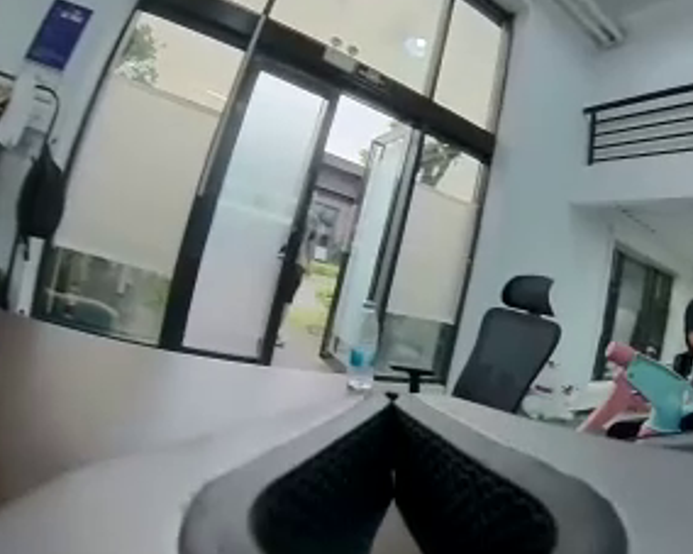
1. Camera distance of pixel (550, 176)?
3521 mm.
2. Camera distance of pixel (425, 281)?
3368 mm.
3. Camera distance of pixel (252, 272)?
2778 mm.
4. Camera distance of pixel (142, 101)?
2272 mm.
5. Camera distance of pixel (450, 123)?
3197 mm.
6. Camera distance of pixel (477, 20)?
3324 mm.
